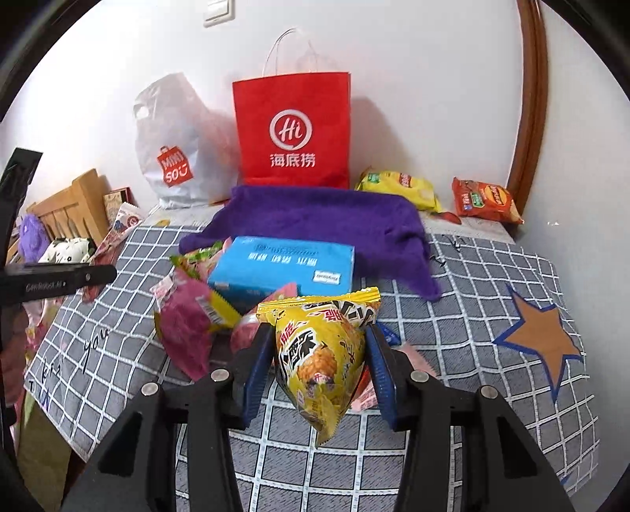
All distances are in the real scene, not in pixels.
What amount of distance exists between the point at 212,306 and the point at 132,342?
13.4 centimetres

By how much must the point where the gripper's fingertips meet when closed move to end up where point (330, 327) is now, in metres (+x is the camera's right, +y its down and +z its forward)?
(0.003, -0.013, -0.035)

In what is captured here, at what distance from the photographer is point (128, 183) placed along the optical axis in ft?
2.137

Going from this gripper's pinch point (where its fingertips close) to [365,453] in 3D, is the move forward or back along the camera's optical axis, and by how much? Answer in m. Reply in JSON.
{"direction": "forward", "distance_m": 0.031}

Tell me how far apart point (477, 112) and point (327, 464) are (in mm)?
715

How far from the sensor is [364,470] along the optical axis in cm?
14.9

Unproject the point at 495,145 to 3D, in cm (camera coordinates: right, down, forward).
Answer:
(45.9, -32.2, 45.1)

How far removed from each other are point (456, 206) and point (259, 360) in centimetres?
56.7

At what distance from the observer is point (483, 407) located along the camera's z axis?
0.053 metres

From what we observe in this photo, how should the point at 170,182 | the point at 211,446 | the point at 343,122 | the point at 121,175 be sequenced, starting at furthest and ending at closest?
the point at 121,175 → the point at 170,182 → the point at 343,122 → the point at 211,446

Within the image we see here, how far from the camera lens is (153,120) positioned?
13.23 inches

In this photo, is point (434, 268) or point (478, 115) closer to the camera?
point (434, 268)

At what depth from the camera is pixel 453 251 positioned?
0.361 m

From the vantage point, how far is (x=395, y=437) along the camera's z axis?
167 millimetres

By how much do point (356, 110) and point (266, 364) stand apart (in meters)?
0.568

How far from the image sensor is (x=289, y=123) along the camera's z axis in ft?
1.330

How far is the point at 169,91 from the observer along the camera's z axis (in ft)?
1.021

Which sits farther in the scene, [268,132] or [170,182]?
[170,182]

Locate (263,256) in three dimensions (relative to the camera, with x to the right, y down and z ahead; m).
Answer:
(-0.064, -0.013, 0.268)

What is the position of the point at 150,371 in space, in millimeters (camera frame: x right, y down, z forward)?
(-188, 114, 201)

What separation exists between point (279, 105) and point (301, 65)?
0.163 metres

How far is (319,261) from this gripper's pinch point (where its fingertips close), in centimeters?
13.9

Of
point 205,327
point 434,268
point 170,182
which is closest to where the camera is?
point 205,327

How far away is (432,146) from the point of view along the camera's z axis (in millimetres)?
497

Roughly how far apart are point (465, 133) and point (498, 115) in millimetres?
122

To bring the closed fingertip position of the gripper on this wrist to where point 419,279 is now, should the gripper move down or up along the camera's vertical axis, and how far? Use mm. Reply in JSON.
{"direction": "up", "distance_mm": 22}
